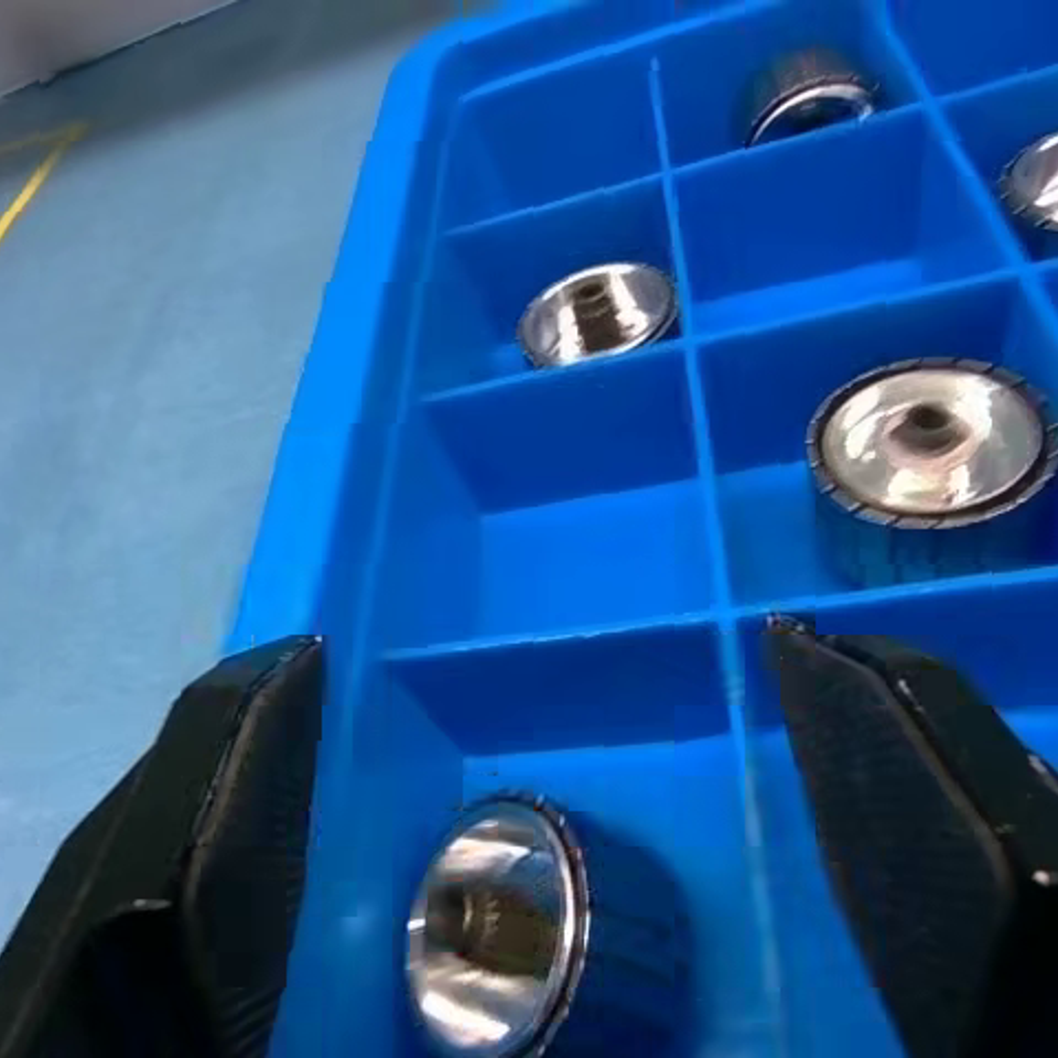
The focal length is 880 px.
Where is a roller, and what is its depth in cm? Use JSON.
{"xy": [508, 951], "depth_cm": 11.1}
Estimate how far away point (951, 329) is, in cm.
14.9
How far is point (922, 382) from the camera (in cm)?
14.3
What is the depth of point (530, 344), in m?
0.185
